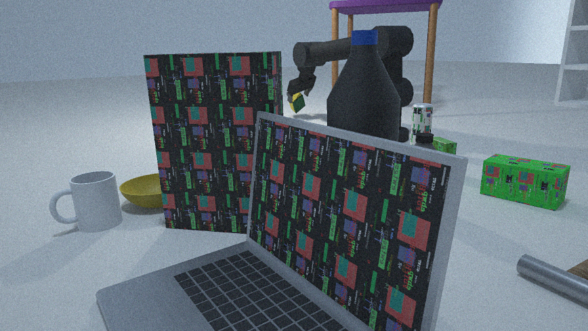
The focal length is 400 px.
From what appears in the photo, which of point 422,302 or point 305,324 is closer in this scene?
point 422,302

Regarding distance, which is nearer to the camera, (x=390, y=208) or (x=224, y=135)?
(x=390, y=208)

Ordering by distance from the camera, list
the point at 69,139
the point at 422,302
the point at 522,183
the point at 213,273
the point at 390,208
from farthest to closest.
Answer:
the point at 69,139
the point at 522,183
the point at 213,273
the point at 390,208
the point at 422,302

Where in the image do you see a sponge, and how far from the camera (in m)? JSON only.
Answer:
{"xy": [297, 102], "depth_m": 1.665}

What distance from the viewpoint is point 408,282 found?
1.192 feet

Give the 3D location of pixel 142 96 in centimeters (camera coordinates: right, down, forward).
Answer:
(-99.5, -45.5, 261.6)

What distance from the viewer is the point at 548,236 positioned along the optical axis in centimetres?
62.3

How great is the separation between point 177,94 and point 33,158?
0.81 metres

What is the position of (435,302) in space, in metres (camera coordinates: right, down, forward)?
(0.122, 0.118, 0.342)

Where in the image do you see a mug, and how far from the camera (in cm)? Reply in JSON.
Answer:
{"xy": [91, 201], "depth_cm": 66.4}

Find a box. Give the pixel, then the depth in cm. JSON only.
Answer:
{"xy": [209, 132], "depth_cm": 61.8}

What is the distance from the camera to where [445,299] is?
478 mm

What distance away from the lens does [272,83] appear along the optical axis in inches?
22.64

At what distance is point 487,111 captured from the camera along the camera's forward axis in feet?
5.62

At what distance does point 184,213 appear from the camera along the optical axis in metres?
0.67

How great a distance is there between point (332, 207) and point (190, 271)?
0.22m

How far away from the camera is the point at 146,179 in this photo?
844mm

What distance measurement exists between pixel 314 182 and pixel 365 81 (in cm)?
12.9

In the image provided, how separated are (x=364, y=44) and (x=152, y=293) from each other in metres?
0.39

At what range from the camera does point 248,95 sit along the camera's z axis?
0.59 m
